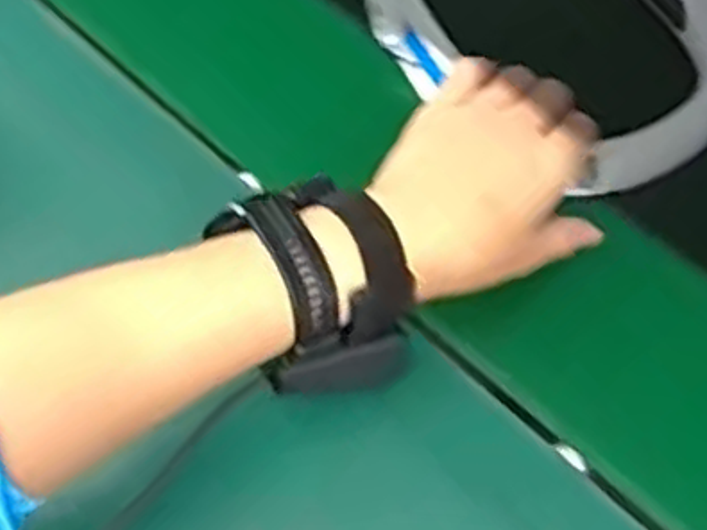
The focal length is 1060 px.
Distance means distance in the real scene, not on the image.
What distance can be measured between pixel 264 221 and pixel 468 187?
0.331 feet

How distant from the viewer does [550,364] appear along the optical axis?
26.60 inches

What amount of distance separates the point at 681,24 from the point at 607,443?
267 millimetres

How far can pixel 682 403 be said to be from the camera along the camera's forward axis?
0.648 m

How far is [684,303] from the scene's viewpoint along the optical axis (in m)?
0.655

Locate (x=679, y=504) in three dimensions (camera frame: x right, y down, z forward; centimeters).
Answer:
(19.2, 13.9, 63.2)

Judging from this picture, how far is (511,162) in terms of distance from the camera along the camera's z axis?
1.730ft

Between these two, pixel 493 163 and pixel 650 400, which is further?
pixel 650 400

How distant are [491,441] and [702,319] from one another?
0.964 ft

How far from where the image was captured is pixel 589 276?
0.674 m

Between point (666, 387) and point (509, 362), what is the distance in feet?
0.320

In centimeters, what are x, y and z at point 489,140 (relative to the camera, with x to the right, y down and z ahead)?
(7.0, -6.4, 53.5)

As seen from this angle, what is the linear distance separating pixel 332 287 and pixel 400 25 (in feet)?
0.814

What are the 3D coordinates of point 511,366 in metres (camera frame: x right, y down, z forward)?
(0.101, 0.063, 0.680)

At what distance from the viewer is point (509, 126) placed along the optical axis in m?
0.552

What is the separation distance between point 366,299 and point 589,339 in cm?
23.0

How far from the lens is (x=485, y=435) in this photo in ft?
2.964

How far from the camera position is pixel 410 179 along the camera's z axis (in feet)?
1.738

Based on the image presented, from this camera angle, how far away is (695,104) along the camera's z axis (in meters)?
0.620
